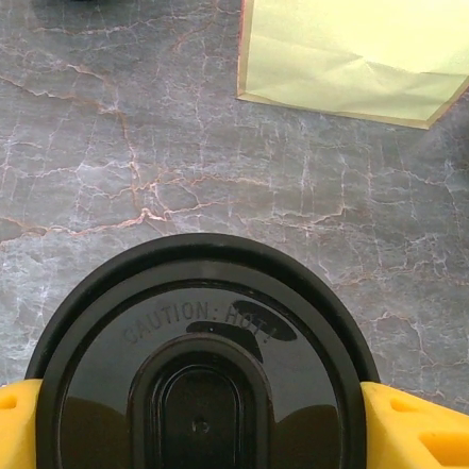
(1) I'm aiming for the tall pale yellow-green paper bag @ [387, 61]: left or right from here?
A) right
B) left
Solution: A)
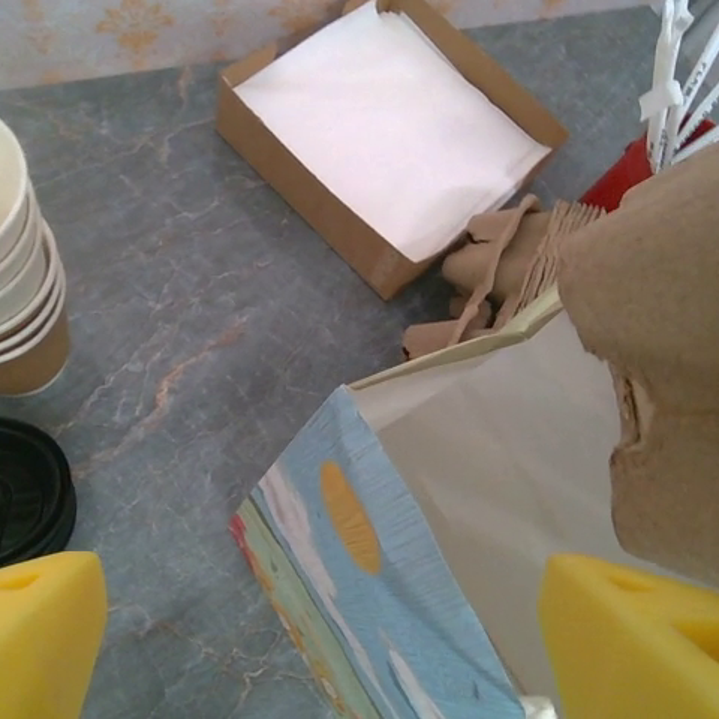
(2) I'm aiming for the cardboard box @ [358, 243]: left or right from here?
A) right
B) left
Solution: A)
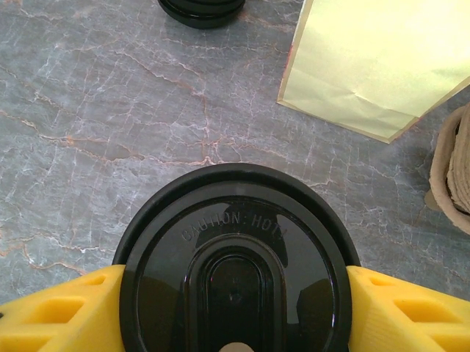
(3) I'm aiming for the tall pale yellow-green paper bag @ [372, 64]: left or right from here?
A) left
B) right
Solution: B)
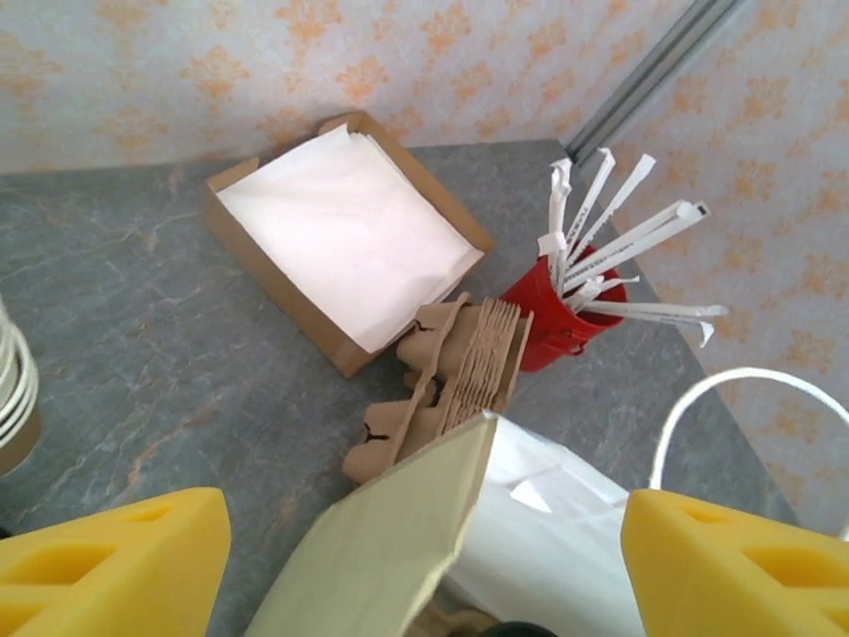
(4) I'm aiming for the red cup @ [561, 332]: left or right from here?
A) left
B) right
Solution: B)
